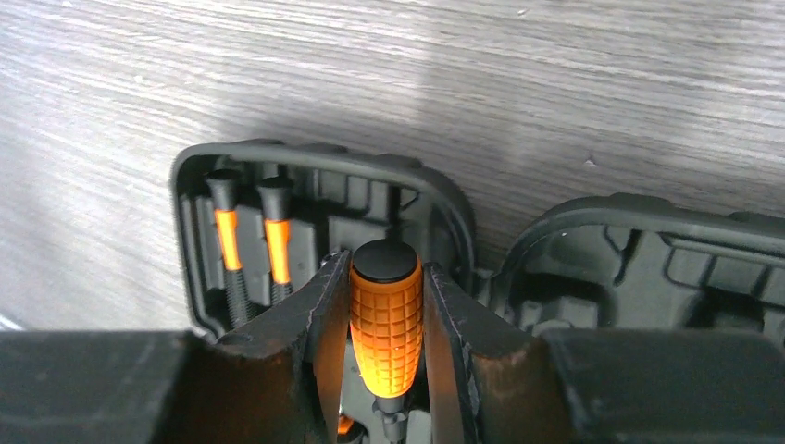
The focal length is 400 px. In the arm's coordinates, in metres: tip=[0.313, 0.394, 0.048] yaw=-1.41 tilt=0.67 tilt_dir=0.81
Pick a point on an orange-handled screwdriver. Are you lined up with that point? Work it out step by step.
Orange-handled screwdriver: at (385, 275)
Going straight down, the gripper lands at: (386, 268)
Gap right in the picture ~ 0.008 m
Gap up in the picture ~ 0.008 m
Picture right, in the arm's axes = (cos(yaw), sin(yaw)) = (cos(-1.41), sin(-1.41)) = (0.160, -0.987)
Picture up, in the arm's axes = (-sin(yaw), cos(yaw)) = (0.987, 0.160)
Move = gap right * picture right + gap up * picture up = 0.008 * (0.160, -0.987) + 0.008 * (0.987, 0.160) = (0.009, -0.007) m
Goal = tip + move = (0.313, 0.394) + (0.009, -0.007) = (0.322, 0.387) m
Length of the move = sqrt(0.009**2 + (-0.007)**2) = 0.011 m
Lined up (within 0.02 m)? 0.011 < 0.02, so yes
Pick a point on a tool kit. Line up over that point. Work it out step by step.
Tool kit: at (625, 261)
Going straight down, the gripper lands at: (386, 268)
Gap right in the picture ~ 0.079 m
Gap up in the picture ~ 0.008 m
Picture right, in the arm's axes = (cos(yaw), sin(yaw)) = (cos(-1.41), sin(-1.41)) = (0.160, -0.987)
Picture up, in the arm's axes = (-sin(yaw), cos(yaw)) = (0.987, 0.160)
Move = gap right * picture right + gap up * picture up = 0.079 * (0.160, -0.987) + 0.008 * (0.987, 0.160) = (0.021, -0.077) m
Goal = tip + move = (0.313, 0.394) + (0.021, -0.077) = (0.334, 0.317) m
Length of the move = sqrt(0.021**2 + (-0.077)**2) = 0.080 m
Already lined up (within 0.02 m)? 0.080 >= 0.02, so no
